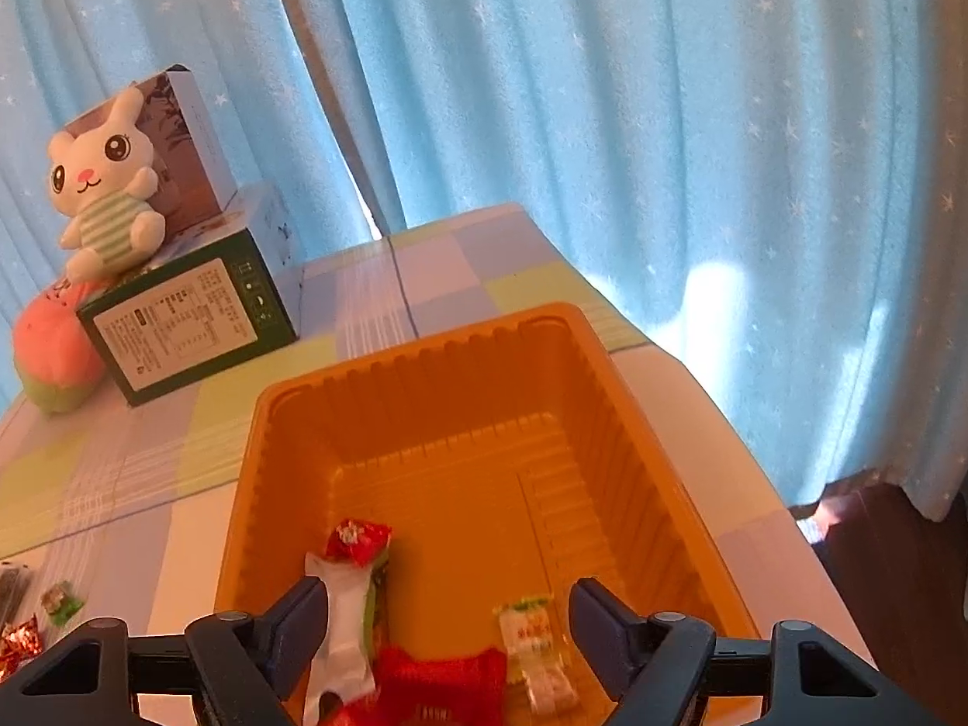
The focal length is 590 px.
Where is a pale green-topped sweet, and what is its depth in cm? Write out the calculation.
Position in the image: (540, 648)
Opposite edges: (509, 665), (558, 650)
Size in the image = √((558 - 509)² + (665 - 650)²) = 51 px
Physical size ≈ 2.3 cm
Depth = focal length × physical size / size in the image = 590 × 2.3 / 51 = 26.6 cm
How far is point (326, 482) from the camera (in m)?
0.38
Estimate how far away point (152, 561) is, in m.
0.38
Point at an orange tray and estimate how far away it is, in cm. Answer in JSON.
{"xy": [636, 410], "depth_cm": 27.0}
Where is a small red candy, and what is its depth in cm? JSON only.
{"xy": [357, 538], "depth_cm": 31.9}
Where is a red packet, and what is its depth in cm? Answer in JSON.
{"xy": [441, 689], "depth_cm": 21.1}
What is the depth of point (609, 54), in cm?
57.8
